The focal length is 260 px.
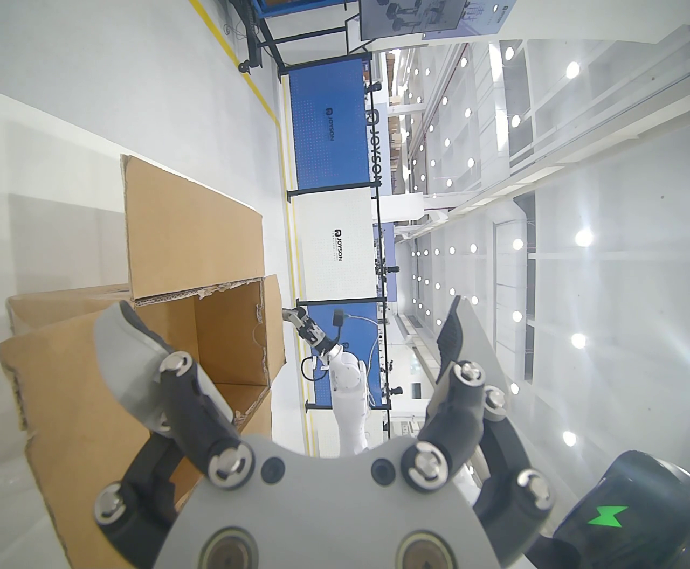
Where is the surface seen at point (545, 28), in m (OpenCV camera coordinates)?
(2.201, -2.666, 2.294)

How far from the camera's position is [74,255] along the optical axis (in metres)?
0.302

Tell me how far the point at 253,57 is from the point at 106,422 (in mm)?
2711

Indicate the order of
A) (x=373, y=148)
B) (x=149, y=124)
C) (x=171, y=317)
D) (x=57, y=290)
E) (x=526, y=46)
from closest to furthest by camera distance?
1. (x=57, y=290)
2. (x=171, y=317)
3. (x=149, y=124)
4. (x=373, y=148)
5. (x=526, y=46)

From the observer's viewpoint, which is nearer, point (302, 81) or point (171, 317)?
point (171, 317)

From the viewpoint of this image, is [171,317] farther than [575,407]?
No

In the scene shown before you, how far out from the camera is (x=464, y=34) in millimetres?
2420

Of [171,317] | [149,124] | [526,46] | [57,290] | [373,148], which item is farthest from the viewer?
[526,46]

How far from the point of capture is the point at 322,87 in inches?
115.60

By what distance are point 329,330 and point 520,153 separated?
4277 millimetres

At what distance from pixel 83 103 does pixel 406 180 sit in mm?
6911

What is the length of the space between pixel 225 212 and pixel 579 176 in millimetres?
5099

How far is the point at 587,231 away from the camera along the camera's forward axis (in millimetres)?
3413

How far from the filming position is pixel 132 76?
1064 mm

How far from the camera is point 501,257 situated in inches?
197.21

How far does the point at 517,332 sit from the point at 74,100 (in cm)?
608.6

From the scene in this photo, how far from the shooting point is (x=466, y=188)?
5.382 metres

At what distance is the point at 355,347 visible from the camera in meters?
3.296

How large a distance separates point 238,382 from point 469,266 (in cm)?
647.4

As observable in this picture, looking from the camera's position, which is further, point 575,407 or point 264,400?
point 575,407

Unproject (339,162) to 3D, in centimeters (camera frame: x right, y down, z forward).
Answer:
(11.2, -148.0, 298.9)

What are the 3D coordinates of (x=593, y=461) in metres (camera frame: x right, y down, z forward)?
(3.850, 2.510, 3.369)

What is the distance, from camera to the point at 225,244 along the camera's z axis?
34.4cm
